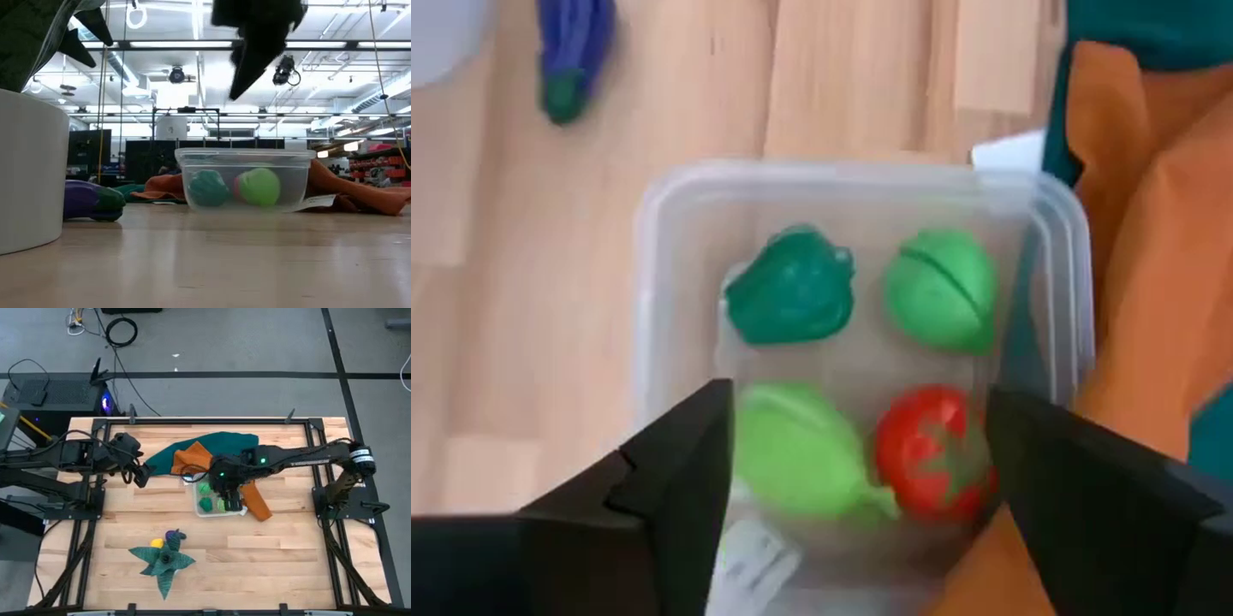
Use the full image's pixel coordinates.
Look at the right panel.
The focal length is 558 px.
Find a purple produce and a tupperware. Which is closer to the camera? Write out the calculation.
Purple produce: at (576, 50), depth ~ 25.0 cm
Tupperware: at (672, 223), depth ~ 21.1 cm
Compare the depths: 21.1 < 25.0
Answer: tupperware
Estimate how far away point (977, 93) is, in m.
0.287
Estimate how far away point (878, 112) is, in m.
0.283
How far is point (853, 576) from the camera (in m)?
0.255
